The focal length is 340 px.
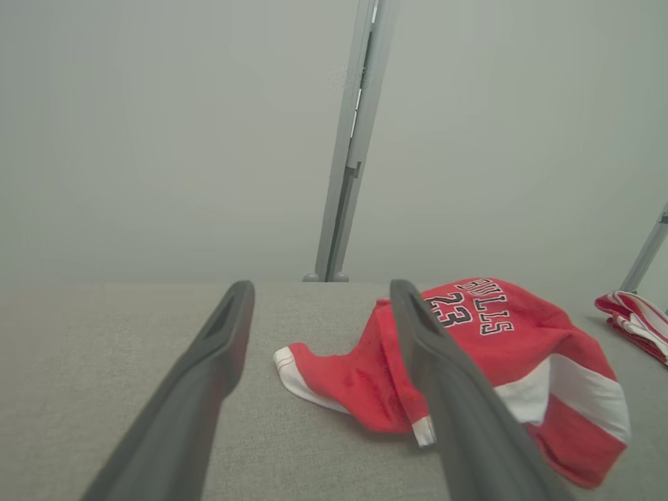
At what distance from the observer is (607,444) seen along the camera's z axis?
23.6 centimetres

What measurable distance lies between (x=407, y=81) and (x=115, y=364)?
0.674 meters

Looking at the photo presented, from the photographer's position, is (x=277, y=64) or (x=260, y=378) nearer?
(x=260, y=378)

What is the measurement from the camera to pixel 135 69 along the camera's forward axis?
0.545m

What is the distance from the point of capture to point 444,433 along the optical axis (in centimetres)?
6.9

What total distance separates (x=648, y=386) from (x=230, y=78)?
721mm

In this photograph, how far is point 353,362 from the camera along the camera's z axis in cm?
28.9

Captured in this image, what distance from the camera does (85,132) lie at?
56.3 cm

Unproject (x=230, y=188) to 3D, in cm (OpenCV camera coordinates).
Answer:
(-20.2, -11.9, 67.0)

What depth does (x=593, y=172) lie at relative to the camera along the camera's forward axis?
88.3 cm

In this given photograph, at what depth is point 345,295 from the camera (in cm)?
45.2

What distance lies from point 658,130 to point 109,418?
1.262m

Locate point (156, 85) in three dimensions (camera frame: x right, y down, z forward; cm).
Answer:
(-29.8, -27.7, 56.3)

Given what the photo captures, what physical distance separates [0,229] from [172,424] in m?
0.777

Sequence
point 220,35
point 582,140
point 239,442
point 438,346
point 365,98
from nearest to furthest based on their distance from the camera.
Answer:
point 438,346 → point 239,442 → point 220,35 → point 365,98 → point 582,140

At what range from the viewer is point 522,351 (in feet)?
0.778

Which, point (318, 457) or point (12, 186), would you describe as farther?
point (12, 186)
